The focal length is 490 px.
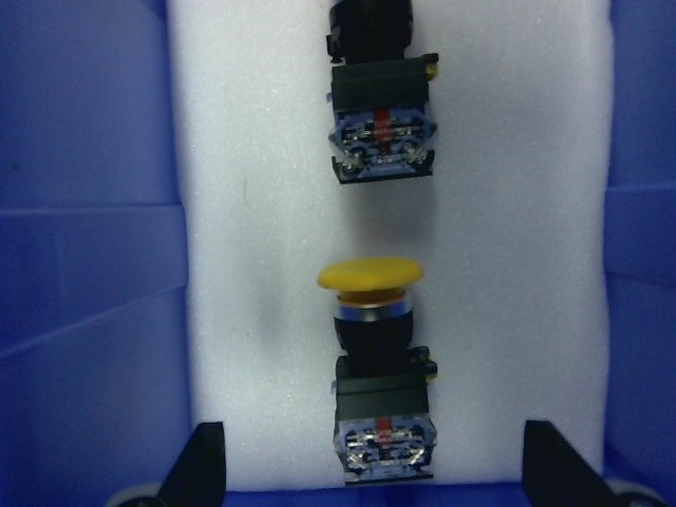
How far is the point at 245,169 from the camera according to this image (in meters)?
0.199

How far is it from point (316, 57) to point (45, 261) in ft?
0.412

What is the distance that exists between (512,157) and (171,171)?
135 millimetres

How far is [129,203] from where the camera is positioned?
16.1cm

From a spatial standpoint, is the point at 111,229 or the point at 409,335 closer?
the point at 111,229

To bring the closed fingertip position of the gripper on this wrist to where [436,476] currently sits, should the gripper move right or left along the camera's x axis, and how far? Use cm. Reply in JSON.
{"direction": "right", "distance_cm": 2.8}

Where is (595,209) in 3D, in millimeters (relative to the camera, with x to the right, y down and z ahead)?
(101, -18, 194)

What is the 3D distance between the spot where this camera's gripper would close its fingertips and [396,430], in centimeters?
1.6

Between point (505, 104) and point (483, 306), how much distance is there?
0.081 metres

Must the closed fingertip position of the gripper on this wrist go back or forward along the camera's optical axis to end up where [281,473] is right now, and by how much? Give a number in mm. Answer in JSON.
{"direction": "forward", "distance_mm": 49}

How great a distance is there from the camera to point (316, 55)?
7.61 inches

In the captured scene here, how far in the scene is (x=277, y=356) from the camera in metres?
0.205

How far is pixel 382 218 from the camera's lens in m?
0.199

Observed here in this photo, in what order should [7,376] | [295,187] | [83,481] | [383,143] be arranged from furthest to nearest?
[295,187] → [383,143] → [83,481] → [7,376]

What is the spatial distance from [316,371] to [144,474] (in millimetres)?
73

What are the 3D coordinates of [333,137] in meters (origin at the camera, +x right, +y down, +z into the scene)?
(-0.003, -0.040, 0.168)

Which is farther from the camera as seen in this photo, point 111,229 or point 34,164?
point 111,229

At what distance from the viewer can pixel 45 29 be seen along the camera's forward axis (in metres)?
0.122

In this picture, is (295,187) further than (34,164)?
Yes

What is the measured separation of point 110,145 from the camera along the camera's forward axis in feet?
0.495

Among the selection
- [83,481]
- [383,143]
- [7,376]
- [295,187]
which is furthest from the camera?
[295,187]

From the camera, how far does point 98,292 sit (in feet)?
0.462

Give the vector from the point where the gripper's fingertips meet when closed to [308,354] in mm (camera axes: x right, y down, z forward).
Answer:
(-26, -16, 44)

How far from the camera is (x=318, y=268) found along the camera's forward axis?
0.202 metres

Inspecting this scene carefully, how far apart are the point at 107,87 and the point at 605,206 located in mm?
184

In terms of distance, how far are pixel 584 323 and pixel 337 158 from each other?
121mm

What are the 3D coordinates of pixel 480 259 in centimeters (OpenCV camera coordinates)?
(5.6, 0.2, 19.9)
